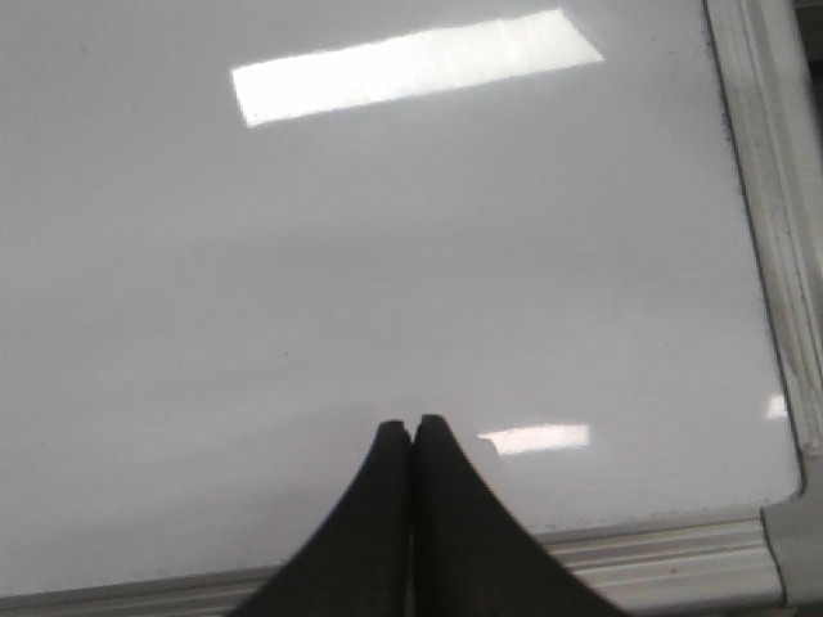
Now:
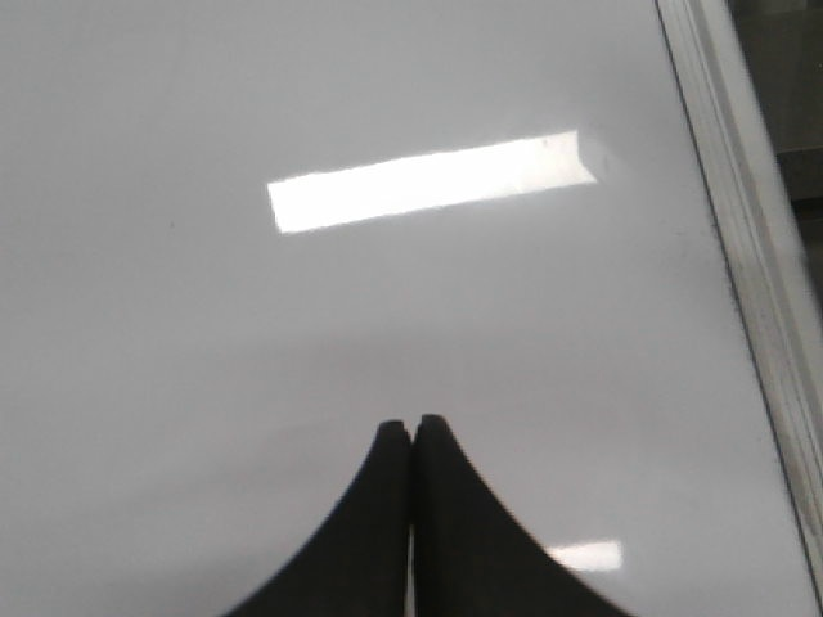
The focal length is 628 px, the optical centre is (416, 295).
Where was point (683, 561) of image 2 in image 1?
[657, 403]
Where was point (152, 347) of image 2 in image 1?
[75, 192]
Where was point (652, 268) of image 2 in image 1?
[639, 94]
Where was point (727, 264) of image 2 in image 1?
[721, 88]
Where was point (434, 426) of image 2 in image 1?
on the gripper
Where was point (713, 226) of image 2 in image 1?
[708, 45]
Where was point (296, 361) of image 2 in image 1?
[240, 206]
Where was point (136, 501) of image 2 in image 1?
[72, 359]
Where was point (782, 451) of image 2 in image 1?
[767, 290]
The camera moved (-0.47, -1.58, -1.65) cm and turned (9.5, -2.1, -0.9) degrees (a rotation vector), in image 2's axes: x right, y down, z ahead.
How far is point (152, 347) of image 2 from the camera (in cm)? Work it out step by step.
In image 1: (75, 192)
Lens distortion: small
With the camera's turn undone = (75, 192) rotated by (-9.5, 2.1, 0.9) degrees = (109, 293)
Shift in y = 293 - 347 = -54 px
Pixels from centre = 293 - 295 = -2 px
Depth = (focal length * move down - pixels from centre * move ahead) / shift = (628 * (-1.58) - (-2) * (-1.65)) / (-54) = (-992.24 - 3.3) / (-54) = -995.54 / (-54) = 18.4 cm
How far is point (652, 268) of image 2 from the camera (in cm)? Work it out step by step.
In image 1: (639, 94)
Lens distortion: small
With the camera's turn undone = (639, 94) rotated by (-9.5, 2.1, 0.9) degrees = (659, 206)
Shift in y = 206 - 268 = -62 px
Pixels from centre = 206 - 295 = -89 px
Depth = (focal length * move down - pixels from centre * move ahead) / shift = (628 * (-1.58) - (-89) * (-1.65)) / (-62) = (-992.24 - 146.85) / (-62) = -1139.09 / (-62) = 18.4 cm
